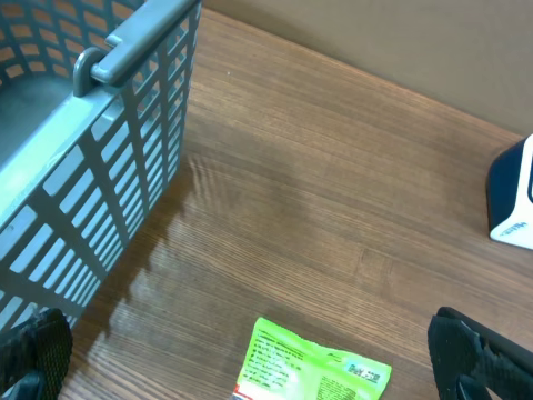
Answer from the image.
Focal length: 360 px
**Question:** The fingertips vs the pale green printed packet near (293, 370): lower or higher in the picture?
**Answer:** higher

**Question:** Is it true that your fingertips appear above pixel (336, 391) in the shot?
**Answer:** yes

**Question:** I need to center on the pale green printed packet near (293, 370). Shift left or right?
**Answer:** right

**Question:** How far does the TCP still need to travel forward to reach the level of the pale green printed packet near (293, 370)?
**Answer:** about 16.6 centimetres

